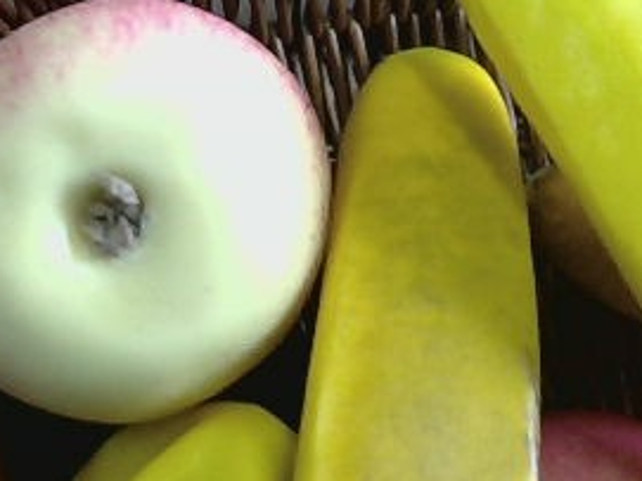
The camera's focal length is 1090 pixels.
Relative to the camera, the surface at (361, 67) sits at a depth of 25.6 centimetres.
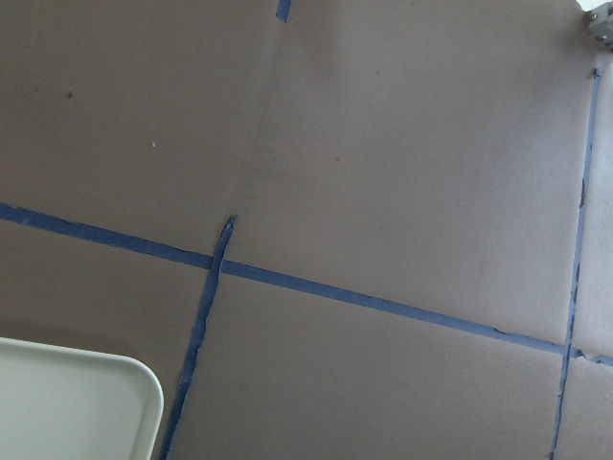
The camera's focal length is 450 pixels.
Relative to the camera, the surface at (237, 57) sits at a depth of 34.6 centimetres.
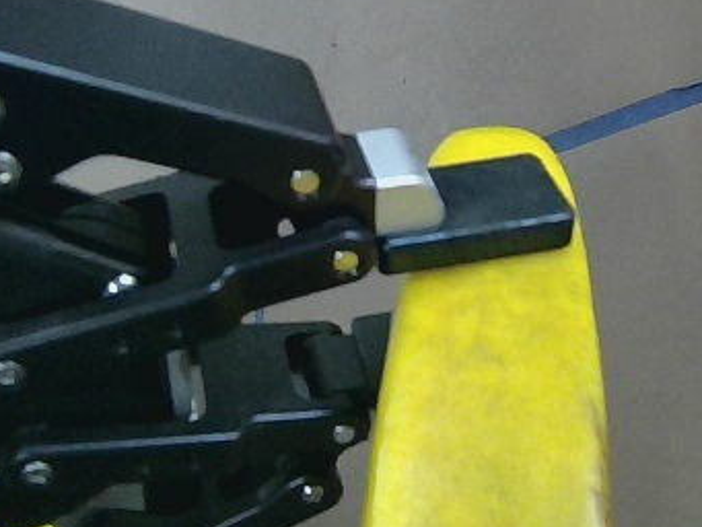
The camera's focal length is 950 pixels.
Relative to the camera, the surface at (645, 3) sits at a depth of 38.8 centimetres.
